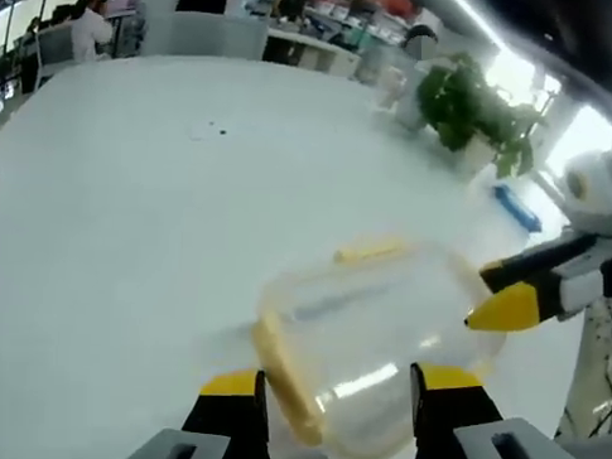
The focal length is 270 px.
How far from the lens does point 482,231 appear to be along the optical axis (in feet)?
1.369

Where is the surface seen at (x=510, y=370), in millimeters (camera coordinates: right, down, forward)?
(232, 163, 210)

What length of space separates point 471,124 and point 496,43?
5240 mm

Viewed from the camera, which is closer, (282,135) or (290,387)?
(290,387)

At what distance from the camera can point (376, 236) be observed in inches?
11.91

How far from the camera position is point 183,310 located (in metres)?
0.175

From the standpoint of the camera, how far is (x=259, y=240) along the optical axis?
24.5 centimetres

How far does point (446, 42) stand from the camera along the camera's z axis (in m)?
3.868

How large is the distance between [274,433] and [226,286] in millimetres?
114

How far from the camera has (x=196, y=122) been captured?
36.7cm

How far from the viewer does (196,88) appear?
473 mm

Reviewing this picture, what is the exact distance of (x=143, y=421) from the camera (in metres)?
0.110

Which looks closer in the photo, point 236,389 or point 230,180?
point 236,389

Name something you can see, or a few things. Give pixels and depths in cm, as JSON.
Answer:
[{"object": "white table", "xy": [117, 220], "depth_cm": 20.7}]

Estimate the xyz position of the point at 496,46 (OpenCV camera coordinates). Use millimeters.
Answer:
(3390, -3595, 3178)

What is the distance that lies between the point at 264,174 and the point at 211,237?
120 millimetres

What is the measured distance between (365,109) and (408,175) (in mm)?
361

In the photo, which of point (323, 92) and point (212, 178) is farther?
point (323, 92)
